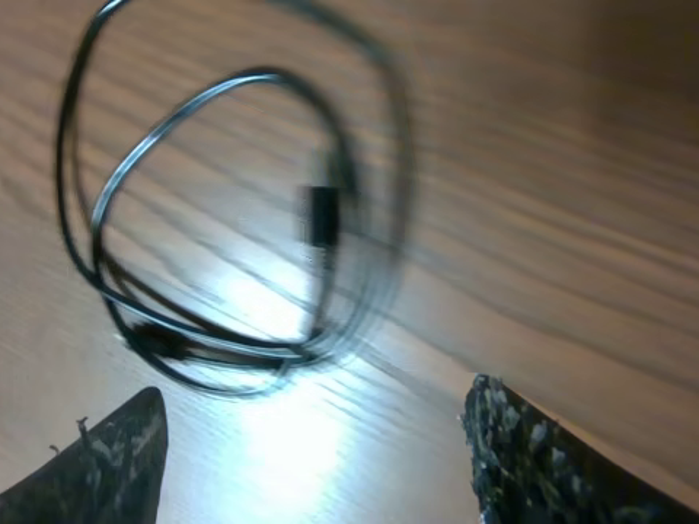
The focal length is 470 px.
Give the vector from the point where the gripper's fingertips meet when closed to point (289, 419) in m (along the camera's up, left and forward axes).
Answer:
(-0.035, 0.018, 0.113)

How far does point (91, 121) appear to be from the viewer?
7.45 inches

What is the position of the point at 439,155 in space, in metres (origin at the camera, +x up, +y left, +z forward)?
(0.037, -0.030, 0.166)

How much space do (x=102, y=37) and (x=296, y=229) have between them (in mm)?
109

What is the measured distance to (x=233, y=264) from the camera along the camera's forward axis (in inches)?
7.61

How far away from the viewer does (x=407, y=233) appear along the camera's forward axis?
176mm

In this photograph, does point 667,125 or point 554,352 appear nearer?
point 667,125

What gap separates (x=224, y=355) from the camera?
206 mm

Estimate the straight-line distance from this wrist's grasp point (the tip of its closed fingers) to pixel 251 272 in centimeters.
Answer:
10.7

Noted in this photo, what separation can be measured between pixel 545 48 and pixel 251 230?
0.119 metres

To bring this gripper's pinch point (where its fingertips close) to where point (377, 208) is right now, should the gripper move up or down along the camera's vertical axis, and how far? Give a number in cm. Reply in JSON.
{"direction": "up", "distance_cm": 5.4}

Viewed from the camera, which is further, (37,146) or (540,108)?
(37,146)

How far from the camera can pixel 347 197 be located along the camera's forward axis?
0.578 ft

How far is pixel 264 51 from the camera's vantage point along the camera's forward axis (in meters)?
0.168

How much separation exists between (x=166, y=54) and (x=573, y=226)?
0.160 meters

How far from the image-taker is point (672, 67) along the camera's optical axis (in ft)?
0.482

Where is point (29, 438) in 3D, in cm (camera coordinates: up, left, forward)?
(-9.9, 17.9, 24.7)

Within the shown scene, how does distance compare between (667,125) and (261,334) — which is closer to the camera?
(667,125)

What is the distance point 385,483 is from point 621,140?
0.159m

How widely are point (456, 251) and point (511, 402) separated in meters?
0.095

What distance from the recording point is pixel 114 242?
203mm

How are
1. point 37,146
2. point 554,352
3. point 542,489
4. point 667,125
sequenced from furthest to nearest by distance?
1. point 37,146
2. point 554,352
3. point 667,125
4. point 542,489

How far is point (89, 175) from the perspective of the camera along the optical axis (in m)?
0.196

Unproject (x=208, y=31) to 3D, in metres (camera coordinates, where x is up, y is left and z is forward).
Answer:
(0.086, 0.052, 0.170)

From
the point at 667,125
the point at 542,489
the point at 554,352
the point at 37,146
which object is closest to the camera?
the point at 542,489

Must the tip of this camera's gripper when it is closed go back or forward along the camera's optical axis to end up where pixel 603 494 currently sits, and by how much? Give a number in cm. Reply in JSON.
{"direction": "back", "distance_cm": 3.6}

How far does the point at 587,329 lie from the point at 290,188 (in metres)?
0.117
